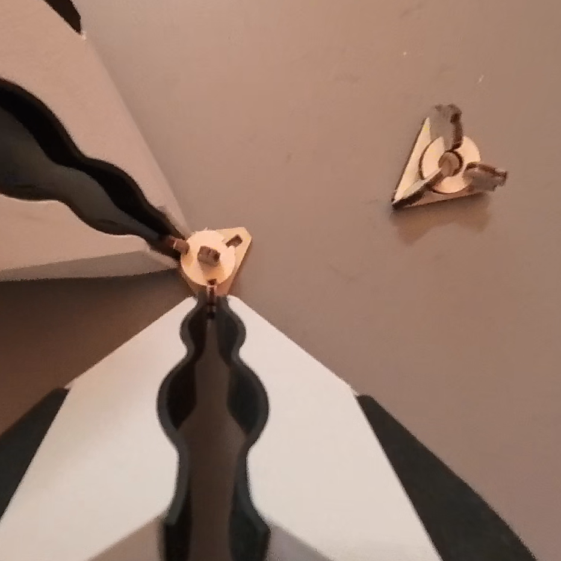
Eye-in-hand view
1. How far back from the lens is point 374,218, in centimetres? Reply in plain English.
Approximately 17.2 centimetres.
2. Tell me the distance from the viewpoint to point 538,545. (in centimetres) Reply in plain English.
Close to 18.9 centimetres.
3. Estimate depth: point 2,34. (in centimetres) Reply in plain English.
9.9 centimetres from the camera.
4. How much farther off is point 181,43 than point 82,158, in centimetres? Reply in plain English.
Point 181,43 sits 4.4 centimetres further back.
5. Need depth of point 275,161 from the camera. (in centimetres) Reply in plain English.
Looks like 16.6 centimetres.
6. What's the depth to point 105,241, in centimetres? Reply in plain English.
It's roughly 12.5 centimetres from the lens.
